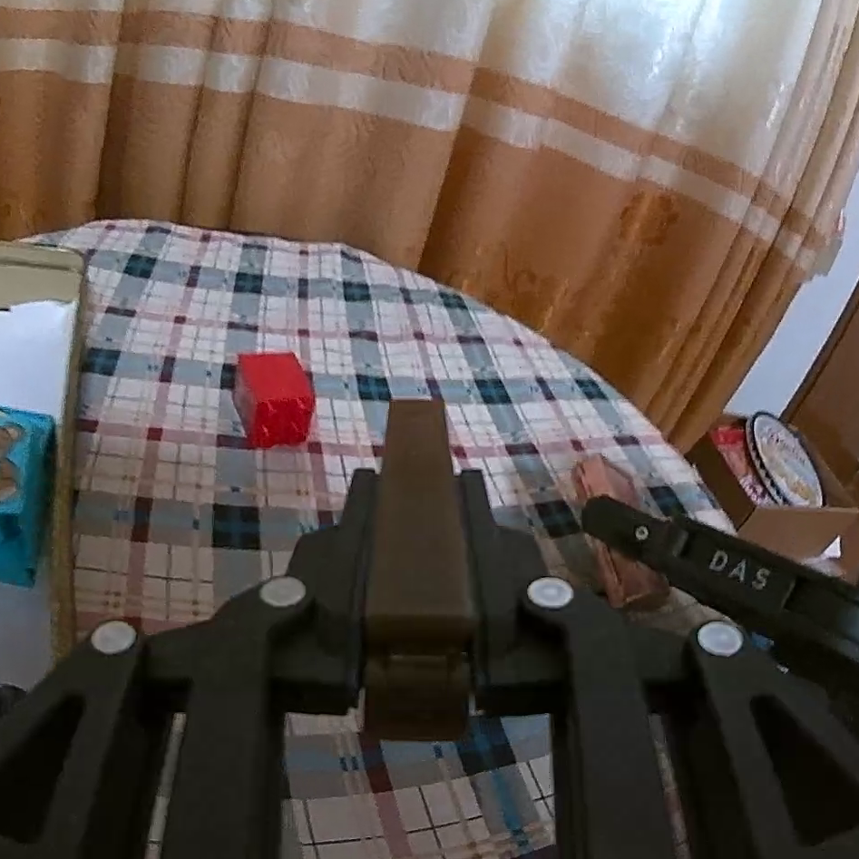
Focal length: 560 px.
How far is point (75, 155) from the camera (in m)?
0.412
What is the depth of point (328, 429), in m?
0.293
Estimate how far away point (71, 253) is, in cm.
26.5
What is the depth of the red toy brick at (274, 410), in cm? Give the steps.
Real span ≈ 4.7 cm
Edge pixels: (272, 353), (276, 445)
Span in the image = √((276 - 272)² + (445 - 353)²) = 92 px
Distance = focal length · real span / span in the image = 560 · 4.7 / 92 = 28.6 cm
